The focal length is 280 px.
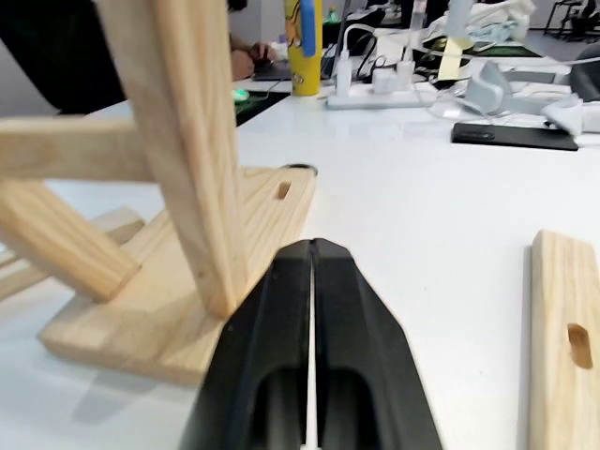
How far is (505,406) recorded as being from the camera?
15.0 centimetres

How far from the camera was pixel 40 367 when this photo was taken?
18.1cm

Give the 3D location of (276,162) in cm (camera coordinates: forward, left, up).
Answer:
(41.1, 4.1, 10.9)

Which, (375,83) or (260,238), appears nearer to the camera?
(260,238)

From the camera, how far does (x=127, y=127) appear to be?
0.099 m

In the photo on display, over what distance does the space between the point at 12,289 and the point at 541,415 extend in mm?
368

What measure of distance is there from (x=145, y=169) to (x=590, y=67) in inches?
29.87

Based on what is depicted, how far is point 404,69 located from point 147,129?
59.5cm

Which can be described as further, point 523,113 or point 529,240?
point 523,113

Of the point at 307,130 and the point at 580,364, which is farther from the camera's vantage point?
the point at 307,130

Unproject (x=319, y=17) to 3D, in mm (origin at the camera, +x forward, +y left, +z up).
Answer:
(593, -31, 459)

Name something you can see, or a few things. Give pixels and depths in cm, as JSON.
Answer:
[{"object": "standing leg", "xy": [182, 132], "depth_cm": 8.8}, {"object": "loose leg", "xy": [564, 337], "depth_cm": 16.4}]

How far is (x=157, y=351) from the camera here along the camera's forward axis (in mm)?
162

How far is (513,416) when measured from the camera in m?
0.146

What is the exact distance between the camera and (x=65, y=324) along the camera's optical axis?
0.587ft

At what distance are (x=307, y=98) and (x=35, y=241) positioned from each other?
0.654 metres

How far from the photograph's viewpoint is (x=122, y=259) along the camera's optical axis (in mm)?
199

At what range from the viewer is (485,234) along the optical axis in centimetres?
25.7
